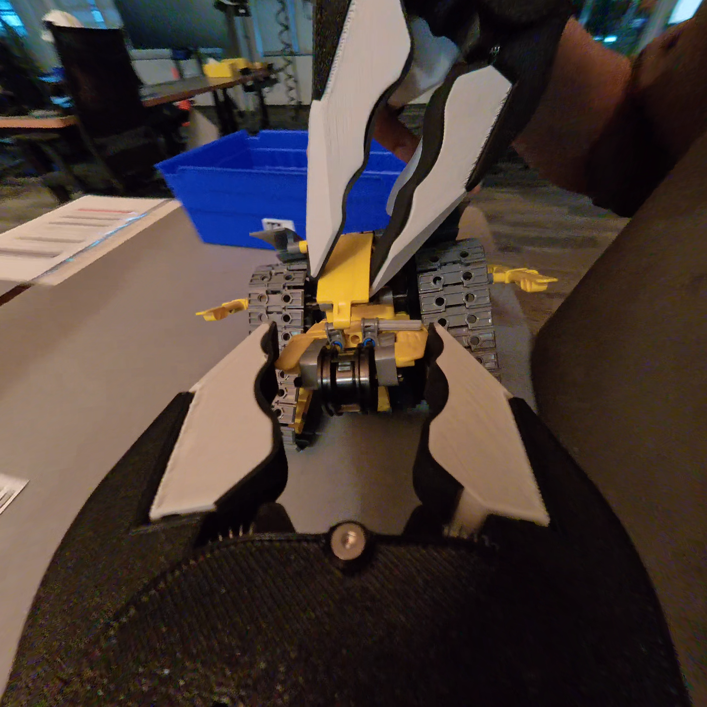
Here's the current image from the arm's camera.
**Could you estimate how far the spot at (175, 625) is from the camera in meters? No need to be exact.**
0.04 m

**Need to know if the spot at (375, 169) is further from the camera than the spot at (10, 194). Yes or no?**
no

**Between the spot at (101, 287) and the spot at (375, 169), how far is it in meters? No need to be exact.**
0.42 m

**Next, the distance between the spot at (572, 135) and the spot at (73, 344). Measure in meters. No need to be exact.**
0.49 m

